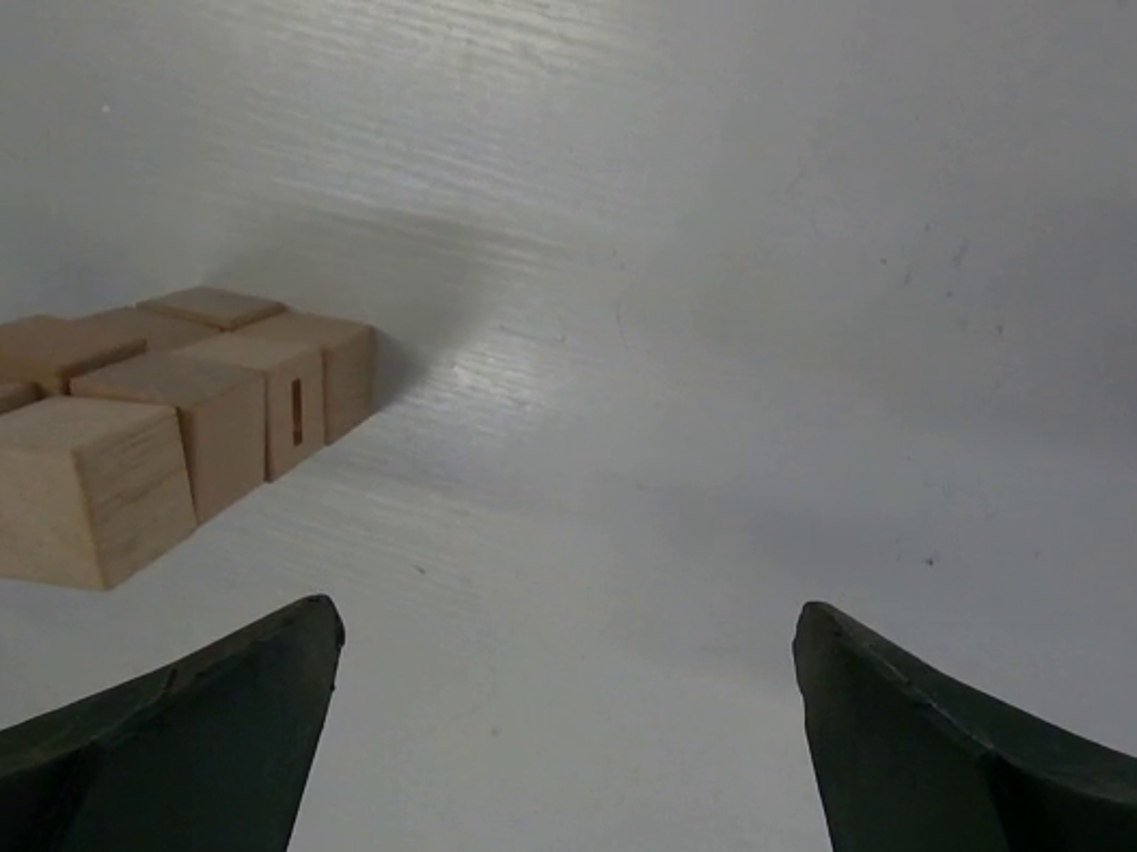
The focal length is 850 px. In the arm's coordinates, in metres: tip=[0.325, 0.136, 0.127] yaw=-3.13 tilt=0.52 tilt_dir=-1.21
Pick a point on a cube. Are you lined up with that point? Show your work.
Cube: pixel (290, 365)
Where the gripper would land: (654, 428)
Offset right in the image: about -0.087 m
Offset up in the image: about 0.026 m
Image right, in the arm's axes = (cos(yaw), sin(yaw)) = (cos(-3.13), sin(-3.13)) = (-1.000, -0.012)
Image up, in the arm's axes = (-sin(yaw), cos(yaw)) = (0.012, -1.000)
Move = offset right * image right + offset up * image up = -0.087 * (-1.000, -0.012) + 0.026 * (0.012, -1.000) = (0.087, -0.025) m
Goal = tip + move = (0.325, 0.136) + (0.087, -0.025) = (0.412, 0.111) m
Distance to move = sqrt(0.087^2 + (-0.025)^2) = 0.091 m
Lined up (within 0.02 m)? 0.091 >= 0.02, so no
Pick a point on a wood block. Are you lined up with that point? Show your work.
Wood block: pixel (218, 397)
Where the gripper would land: (654, 428)
Offset right in the image: about -0.086 m
Offset up in the image: about 0.026 m
Image right, in the arm's axes = (cos(yaw), sin(yaw)) = (cos(-3.13), sin(-3.13)) = (-1.000, -0.012)
Image up, in the arm's axes = (-sin(yaw), cos(yaw)) = (0.012, -1.000)
Move = offset right * image right + offset up * image up = -0.086 * (-1.000, -0.012) + 0.026 * (0.012, -1.000) = (0.086, -0.025) m
Goal = tip + move = (0.325, 0.136) + (0.086, -0.025) = (0.411, 0.111) m
Distance to move = sqrt(0.086^2 + (-0.025)^2) = 0.090 m
Lined up (within 0.02 m)? 0.090 >= 0.02, so no
